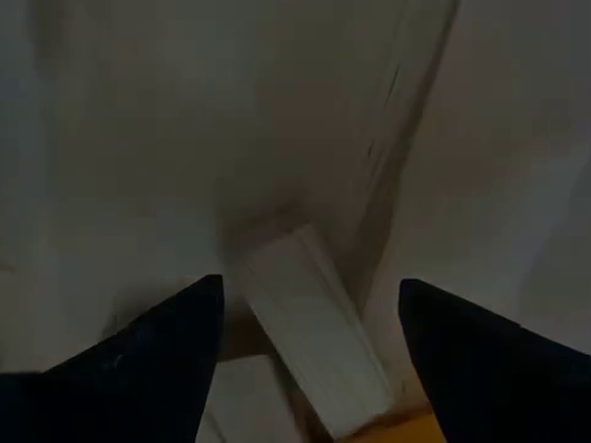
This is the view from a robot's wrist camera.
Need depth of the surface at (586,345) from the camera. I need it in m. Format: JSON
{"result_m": 0.135}
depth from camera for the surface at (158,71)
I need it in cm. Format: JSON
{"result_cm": 9.1}
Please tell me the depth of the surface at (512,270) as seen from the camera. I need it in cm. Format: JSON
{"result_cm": 12.0}
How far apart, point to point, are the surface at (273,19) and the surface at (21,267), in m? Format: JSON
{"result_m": 0.100}
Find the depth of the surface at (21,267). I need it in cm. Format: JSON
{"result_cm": 11.4}
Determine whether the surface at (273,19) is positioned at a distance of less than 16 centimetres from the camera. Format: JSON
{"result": true}
